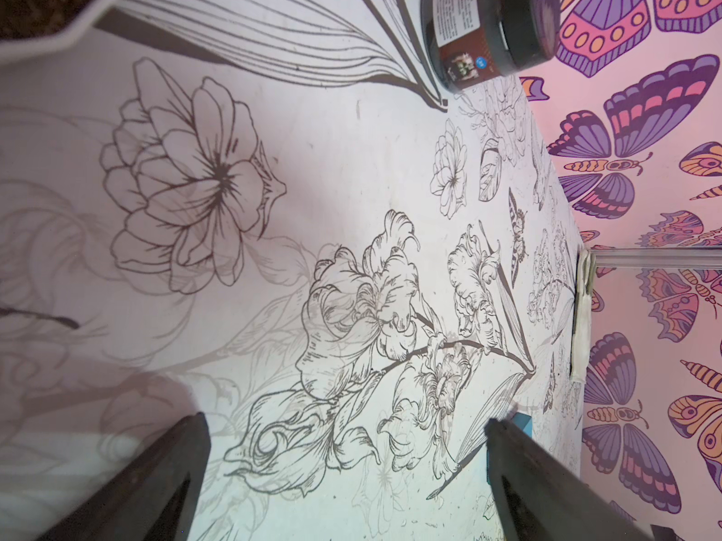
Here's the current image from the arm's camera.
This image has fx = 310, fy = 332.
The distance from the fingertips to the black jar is 20 centimetres.
